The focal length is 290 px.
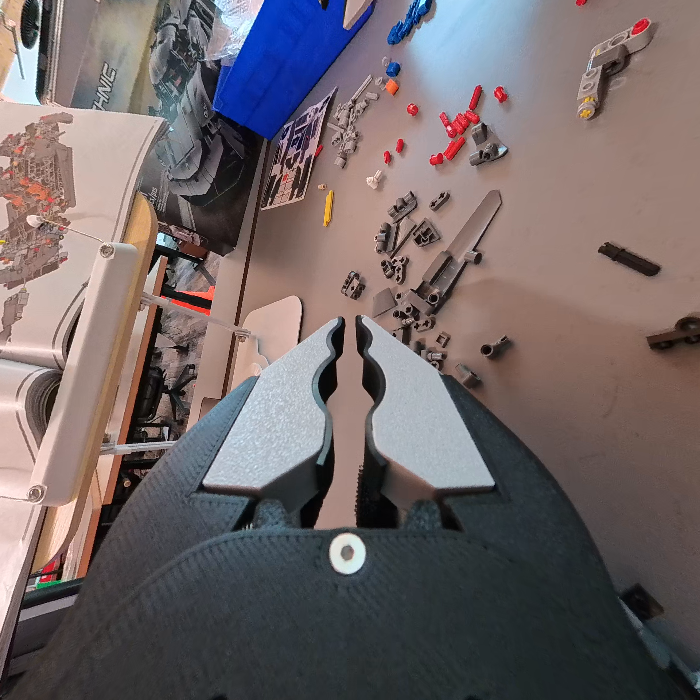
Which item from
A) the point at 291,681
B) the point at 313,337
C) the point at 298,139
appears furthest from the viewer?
the point at 298,139

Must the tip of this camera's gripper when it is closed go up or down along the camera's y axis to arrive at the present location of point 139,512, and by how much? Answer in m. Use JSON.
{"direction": "down", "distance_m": 0.048}

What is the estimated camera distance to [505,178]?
7.30 inches

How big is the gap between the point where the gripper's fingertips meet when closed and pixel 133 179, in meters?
0.27

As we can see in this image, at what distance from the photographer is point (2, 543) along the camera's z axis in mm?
221

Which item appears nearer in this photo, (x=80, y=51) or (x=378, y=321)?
(x=378, y=321)

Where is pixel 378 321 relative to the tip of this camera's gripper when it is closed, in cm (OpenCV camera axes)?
(2.4, -0.8, 9.1)

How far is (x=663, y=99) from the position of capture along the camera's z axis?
0.14 meters

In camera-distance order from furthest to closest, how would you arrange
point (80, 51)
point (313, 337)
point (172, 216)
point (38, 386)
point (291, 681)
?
1. point (80, 51)
2. point (172, 216)
3. point (38, 386)
4. point (313, 337)
5. point (291, 681)

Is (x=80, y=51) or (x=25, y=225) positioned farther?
(x=80, y=51)

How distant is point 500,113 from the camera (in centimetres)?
19.7

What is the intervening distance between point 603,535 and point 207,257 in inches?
174.46

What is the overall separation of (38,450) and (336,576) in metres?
0.29

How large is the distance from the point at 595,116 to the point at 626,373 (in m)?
0.14

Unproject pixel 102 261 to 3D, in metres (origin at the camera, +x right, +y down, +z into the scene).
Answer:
(-0.198, -0.071, 0.236)

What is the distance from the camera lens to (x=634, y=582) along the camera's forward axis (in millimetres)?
112

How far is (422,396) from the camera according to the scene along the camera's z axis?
0.09 meters

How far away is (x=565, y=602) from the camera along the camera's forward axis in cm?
4.7

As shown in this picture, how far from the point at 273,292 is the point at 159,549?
0.38 meters

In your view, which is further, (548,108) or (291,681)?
(548,108)

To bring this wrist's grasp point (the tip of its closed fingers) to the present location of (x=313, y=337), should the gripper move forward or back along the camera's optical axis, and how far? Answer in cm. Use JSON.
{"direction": "back", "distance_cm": 3.6}

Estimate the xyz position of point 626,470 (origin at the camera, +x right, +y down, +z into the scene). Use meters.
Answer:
(0.113, 0.049, 0.120)

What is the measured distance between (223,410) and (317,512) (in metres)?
0.21

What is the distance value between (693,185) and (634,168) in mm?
25

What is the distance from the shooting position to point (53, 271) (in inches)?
9.70

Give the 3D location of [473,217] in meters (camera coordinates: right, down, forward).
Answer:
(0.081, -0.088, 0.194)

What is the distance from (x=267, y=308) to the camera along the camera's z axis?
0.40 metres
